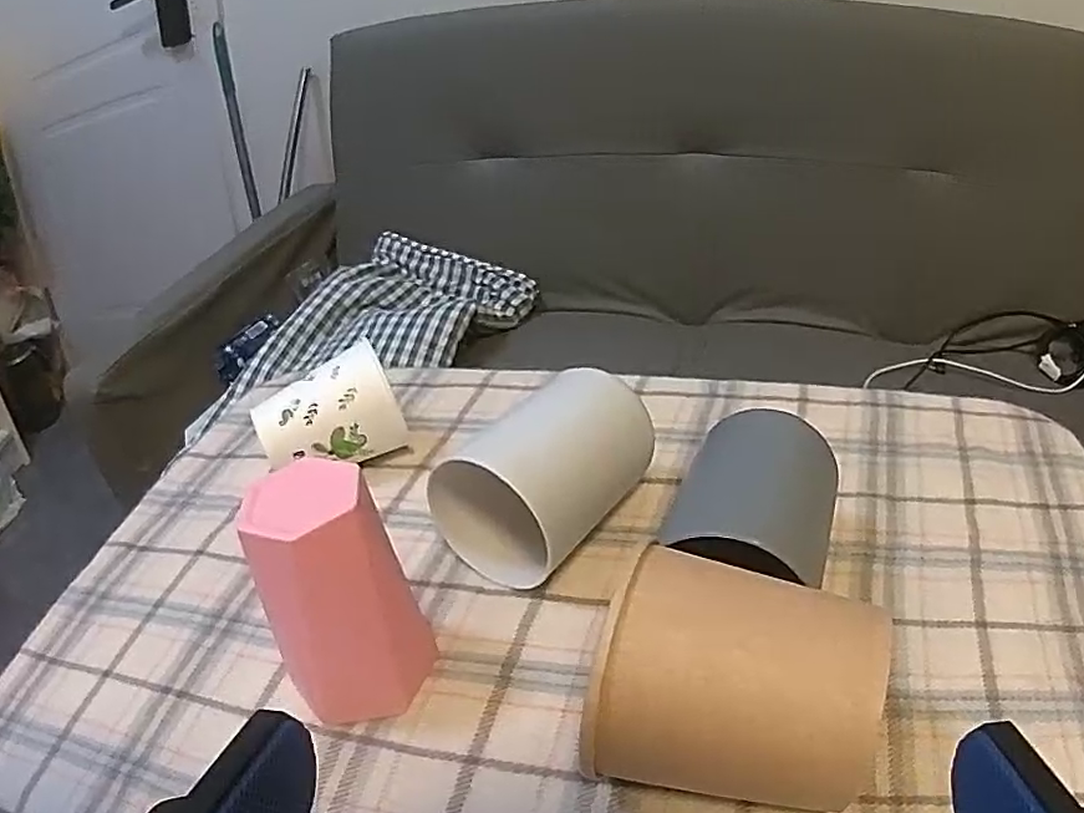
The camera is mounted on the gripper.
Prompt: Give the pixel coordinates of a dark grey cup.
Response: <757, 492>

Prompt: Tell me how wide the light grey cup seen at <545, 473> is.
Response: 0.066 m

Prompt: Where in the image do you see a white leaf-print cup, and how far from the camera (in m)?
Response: <330, 420>, 0.397 m

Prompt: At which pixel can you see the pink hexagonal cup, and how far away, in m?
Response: <334, 592>, 0.257 m

